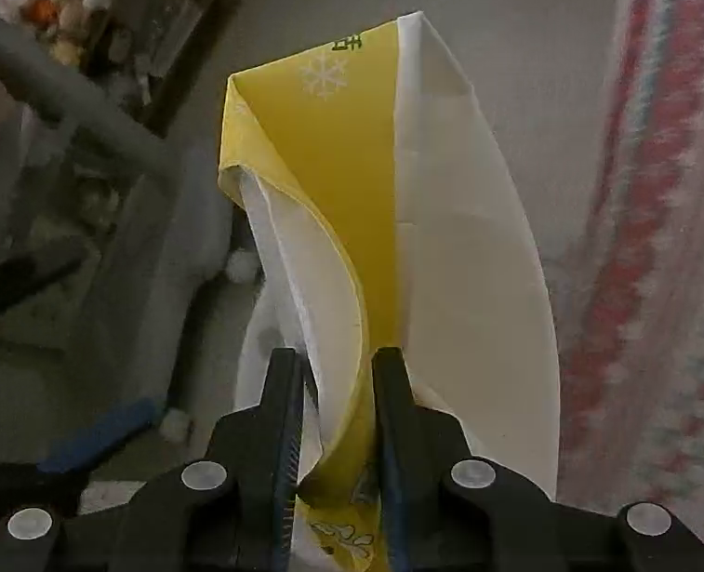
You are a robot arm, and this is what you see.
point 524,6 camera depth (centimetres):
64.7
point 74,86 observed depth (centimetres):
85.9
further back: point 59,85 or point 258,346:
point 59,85
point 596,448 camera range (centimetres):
15.8
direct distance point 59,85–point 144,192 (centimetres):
35.6
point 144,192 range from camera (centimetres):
116.5
